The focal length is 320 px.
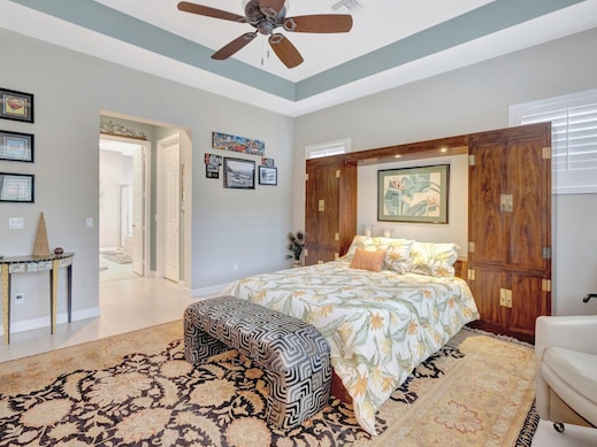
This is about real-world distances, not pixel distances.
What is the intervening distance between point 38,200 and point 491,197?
4.82 meters

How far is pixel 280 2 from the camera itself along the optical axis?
2268 mm

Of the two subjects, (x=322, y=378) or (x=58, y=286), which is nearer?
(x=322, y=378)

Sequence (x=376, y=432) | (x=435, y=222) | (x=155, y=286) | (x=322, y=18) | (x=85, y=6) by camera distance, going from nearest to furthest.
(x=376, y=432) < (x=322, y=18) < (x=85, y=6) < (x=435, y=222) < (x=155, y=286)

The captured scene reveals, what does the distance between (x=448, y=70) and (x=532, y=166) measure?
1.62m

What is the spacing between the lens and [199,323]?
2.51 meters

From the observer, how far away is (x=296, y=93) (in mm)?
5190

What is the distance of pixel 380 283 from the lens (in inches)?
128

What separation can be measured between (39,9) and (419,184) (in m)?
4.52

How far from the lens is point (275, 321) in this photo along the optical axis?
2.26 metres

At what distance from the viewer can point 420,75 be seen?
424 cm

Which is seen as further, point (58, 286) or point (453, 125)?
point (453, 125)

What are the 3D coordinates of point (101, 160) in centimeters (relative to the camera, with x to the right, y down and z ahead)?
(-627, -201, 960)

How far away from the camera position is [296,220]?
6059mm

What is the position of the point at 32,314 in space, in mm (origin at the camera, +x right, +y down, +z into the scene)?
(-2867, 980, 3206)

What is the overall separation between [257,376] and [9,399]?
5.54ft

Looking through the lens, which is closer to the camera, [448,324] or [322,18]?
[322,18]

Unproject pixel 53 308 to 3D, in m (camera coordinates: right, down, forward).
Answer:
(-2.56, 0.89, 3.13)

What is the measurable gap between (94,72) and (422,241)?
15.0 feet

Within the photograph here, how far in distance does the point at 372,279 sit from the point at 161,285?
3754 millimetres

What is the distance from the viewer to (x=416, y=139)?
4.40m

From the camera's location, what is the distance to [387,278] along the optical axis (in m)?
3.50

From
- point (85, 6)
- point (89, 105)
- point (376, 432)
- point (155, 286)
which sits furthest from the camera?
point (155, 286)
